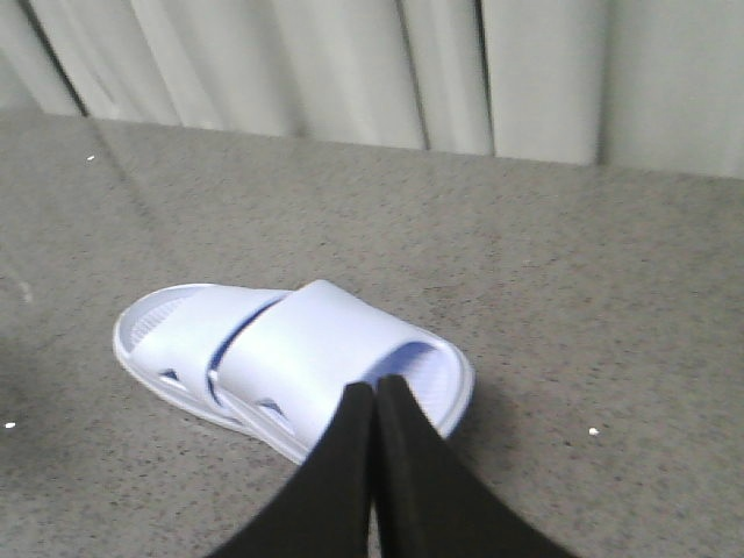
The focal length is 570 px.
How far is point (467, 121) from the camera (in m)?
0.549
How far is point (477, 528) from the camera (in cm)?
6.5
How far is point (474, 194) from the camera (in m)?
0.520
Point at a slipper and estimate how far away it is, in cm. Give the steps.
Pixel: (259, 360)
Opposite edges: (257, 437), (329, 282)
Apparent span = sqrt((329 - 257)^2 + (437 - 282)^2) = 171 px
Actual span: about 9.7 cm
Depth = focal length * actual span / apparent span = 570 * 9.7 / 171 = 32.3 cm
